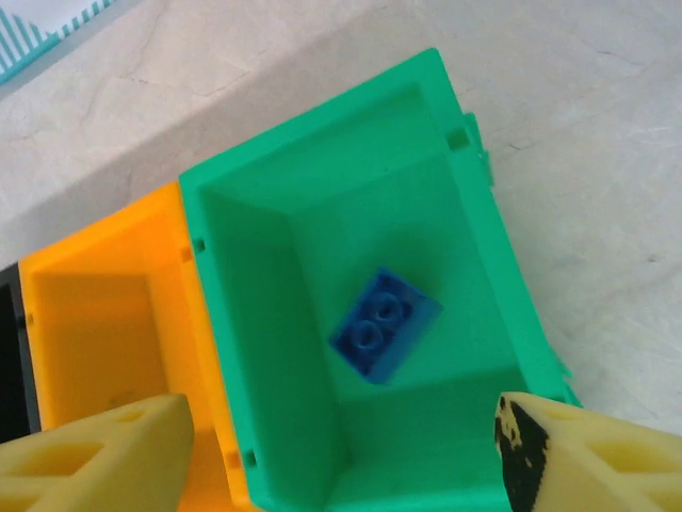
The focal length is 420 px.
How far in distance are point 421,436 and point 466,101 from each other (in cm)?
17.3

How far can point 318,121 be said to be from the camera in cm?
16.1

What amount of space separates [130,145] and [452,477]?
294mm

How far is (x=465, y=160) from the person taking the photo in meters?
0.138

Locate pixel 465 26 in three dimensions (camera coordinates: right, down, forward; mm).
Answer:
(66, -119, 214)

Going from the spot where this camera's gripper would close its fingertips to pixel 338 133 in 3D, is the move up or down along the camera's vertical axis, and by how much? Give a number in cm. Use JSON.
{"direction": "up", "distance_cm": 8.5}

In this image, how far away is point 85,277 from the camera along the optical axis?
0.824 ft

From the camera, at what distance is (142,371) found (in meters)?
0.271

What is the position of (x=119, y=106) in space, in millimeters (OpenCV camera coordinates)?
(-160, -112, 308)

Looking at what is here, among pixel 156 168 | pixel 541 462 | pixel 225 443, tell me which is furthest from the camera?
pixel 156 168

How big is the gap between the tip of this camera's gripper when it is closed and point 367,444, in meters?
0.147

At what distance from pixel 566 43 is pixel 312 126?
0.435 feet

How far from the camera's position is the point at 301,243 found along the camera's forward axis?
0.244 metres

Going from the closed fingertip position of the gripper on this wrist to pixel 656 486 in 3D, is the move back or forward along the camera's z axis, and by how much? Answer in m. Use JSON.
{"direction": "back", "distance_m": 0.036}

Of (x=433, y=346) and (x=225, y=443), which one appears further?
(x=433, y=346)

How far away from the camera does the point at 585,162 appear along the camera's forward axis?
0.634 ft

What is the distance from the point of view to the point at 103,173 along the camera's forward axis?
31.5cm

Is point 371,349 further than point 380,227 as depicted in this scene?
No

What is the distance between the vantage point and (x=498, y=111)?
208 millimetres

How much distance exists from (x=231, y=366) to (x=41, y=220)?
27.6cm

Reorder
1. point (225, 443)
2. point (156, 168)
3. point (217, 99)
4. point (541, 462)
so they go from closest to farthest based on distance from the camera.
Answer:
point (541, 462) < point (225, 443) < point (217, 99) < point (156, 168)

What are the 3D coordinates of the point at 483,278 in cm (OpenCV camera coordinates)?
(7.2, 1.0, 20.4)

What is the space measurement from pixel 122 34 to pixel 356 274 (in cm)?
25.6

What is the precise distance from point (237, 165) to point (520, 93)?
0.141 m

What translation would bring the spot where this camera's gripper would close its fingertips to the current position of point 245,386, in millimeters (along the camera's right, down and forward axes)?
(-38, 17, 75)

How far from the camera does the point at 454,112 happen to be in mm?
140

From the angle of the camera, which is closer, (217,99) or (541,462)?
(541,462)
